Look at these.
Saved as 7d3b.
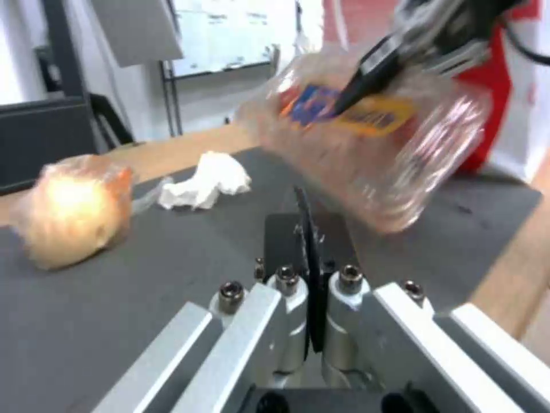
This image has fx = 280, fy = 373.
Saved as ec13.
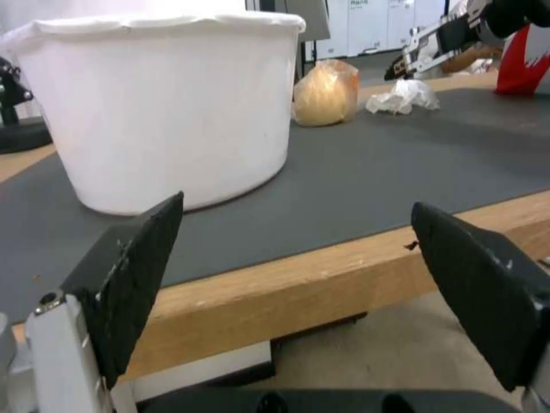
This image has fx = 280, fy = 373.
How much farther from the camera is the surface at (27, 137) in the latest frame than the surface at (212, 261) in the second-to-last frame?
23.7cm
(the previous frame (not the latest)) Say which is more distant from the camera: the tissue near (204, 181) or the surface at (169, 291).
the tissue near (204, 181)
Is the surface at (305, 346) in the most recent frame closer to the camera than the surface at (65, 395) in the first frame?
no
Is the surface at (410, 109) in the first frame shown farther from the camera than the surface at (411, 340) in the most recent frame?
no
